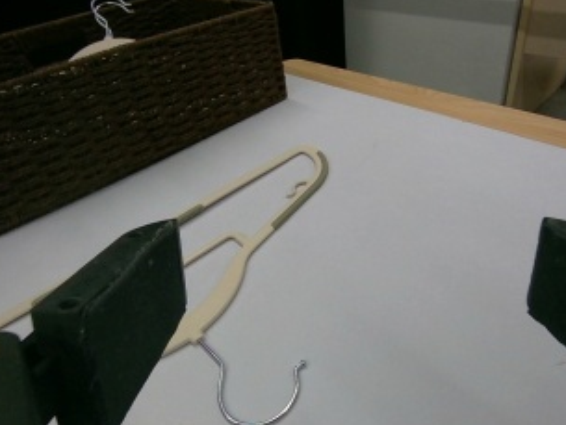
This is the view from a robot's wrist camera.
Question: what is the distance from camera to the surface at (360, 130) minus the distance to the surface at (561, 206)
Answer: It's 14.8 cm deeper.

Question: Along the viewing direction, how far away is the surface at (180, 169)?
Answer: Somewhere near 44.4 cm.

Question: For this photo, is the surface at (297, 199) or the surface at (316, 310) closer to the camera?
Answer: The surface at (316, 310), it seems.

